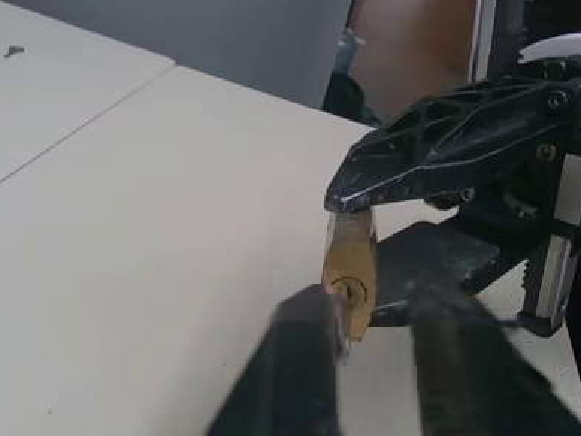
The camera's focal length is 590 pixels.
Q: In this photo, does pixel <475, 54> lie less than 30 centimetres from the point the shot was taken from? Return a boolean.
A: true
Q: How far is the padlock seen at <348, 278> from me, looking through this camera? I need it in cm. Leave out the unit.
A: 10.7
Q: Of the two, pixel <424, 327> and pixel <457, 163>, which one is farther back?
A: pixel <457, 163>
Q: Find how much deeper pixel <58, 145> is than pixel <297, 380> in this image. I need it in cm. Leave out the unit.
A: 37.2
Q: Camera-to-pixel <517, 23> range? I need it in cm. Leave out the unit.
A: 16.6
